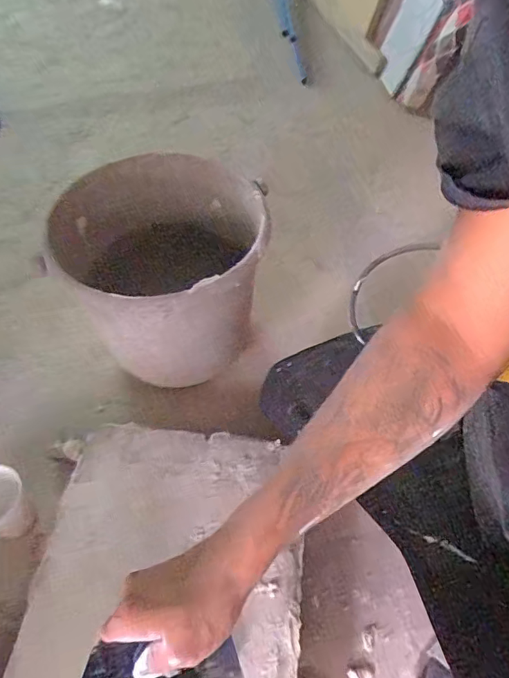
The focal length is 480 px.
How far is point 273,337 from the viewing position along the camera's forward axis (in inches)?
32.62

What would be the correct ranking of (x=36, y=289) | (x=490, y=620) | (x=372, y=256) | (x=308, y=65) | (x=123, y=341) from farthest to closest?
(x=308, y=65), (x=372, y=256), (x=36, y=289), (x=123, y=341), (x=490, y=620)

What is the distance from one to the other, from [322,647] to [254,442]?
254mm

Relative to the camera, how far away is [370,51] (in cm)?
137.3

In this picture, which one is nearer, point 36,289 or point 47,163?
point 36,289

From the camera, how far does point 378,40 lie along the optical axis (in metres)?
1.37

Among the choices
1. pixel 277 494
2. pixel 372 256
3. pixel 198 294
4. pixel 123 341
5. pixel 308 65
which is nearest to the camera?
pixel 277 494

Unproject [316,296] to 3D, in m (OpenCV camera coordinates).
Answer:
(0.113, -0.076, 0.864)

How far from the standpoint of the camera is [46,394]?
0.73 metres

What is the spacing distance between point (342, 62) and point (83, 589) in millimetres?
1432

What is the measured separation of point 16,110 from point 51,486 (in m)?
0.95

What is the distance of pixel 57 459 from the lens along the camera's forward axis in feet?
2.19

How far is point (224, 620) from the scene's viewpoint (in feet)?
1.02

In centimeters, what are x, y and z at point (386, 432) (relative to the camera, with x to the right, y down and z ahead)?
(9.5, 6.8, 34.1)

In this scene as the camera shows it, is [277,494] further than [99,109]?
No

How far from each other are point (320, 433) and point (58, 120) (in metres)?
1.20

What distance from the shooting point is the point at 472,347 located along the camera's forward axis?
0.33 metres

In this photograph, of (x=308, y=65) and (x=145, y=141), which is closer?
(x=145, y=141)

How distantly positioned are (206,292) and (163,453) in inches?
9.36

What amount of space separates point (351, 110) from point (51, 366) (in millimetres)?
1092

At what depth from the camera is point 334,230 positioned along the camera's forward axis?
95.8 cm

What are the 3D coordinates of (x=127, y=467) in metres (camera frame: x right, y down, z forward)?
(-0.169, 0.171, 0.628)

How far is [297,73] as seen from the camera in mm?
1324
